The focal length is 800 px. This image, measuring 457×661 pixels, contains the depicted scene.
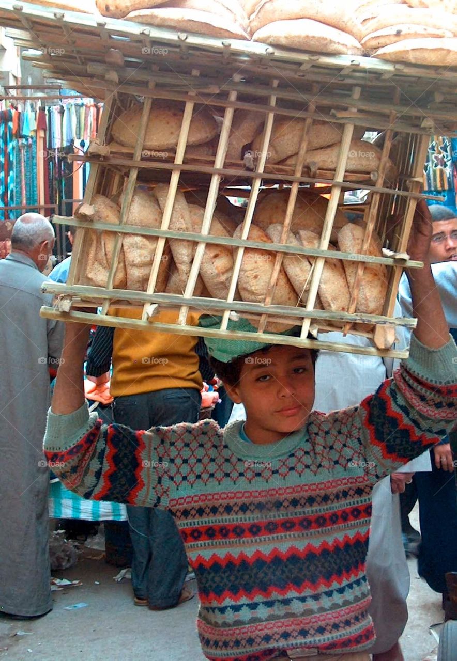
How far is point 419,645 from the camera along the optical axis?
4.07 meters

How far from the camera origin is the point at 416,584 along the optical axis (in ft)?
16.0

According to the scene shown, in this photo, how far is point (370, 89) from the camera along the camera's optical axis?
1.66 m

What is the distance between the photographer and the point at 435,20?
165cm

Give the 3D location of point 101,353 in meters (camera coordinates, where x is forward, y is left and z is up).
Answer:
(4.39, 0.70, -0.13)

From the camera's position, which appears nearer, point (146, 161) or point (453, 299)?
point (146, 161)

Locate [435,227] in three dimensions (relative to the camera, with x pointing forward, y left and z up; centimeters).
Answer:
(450, -117, 58)

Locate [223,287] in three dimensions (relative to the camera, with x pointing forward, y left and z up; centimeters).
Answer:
(169, 1, 9)

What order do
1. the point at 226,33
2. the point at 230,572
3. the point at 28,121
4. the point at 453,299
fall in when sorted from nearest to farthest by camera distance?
the point at 226,33 → the point at 230,572 → the point at 453,299 → the point at 28,121

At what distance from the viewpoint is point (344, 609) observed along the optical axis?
1849mm

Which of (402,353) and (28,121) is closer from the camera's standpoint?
(402,353)

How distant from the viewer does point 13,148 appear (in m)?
7.78

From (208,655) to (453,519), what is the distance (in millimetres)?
2432

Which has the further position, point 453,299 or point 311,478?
point 453,299

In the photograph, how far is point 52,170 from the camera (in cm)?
786

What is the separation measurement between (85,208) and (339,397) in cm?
176

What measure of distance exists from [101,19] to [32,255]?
10.1ft

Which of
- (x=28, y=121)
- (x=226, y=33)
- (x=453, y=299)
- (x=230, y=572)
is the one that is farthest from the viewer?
(x=28, y=121)

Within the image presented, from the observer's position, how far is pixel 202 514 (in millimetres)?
1915

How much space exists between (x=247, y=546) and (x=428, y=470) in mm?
1735

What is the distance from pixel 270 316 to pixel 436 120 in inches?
21.7

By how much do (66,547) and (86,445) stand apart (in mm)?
3470

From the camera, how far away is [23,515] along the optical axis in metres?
4.31
